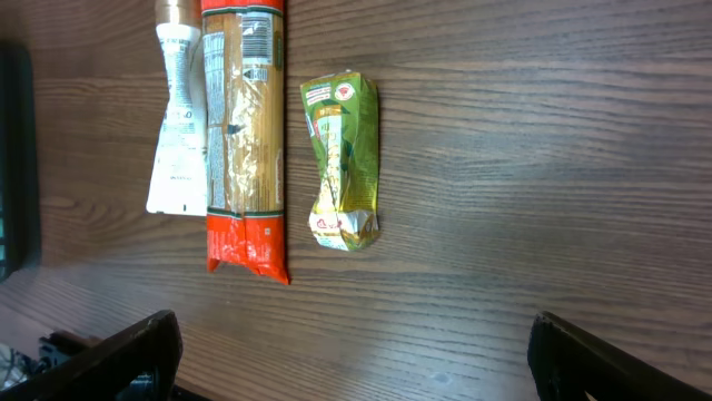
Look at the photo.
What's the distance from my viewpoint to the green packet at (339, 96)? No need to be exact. Roughly 27 centimeters
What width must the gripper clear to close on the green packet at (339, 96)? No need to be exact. Roughly 5 centimeters
